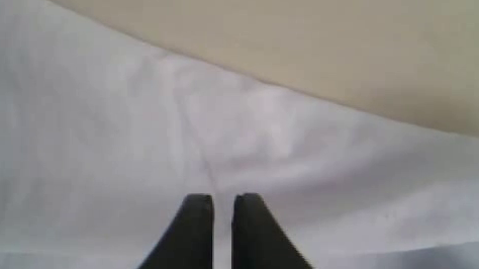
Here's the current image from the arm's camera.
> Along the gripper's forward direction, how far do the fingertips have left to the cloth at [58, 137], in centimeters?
12.4cm
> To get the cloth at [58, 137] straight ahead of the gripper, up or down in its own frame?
Down
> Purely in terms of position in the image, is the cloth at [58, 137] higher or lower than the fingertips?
Higher
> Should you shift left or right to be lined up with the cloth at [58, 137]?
Left
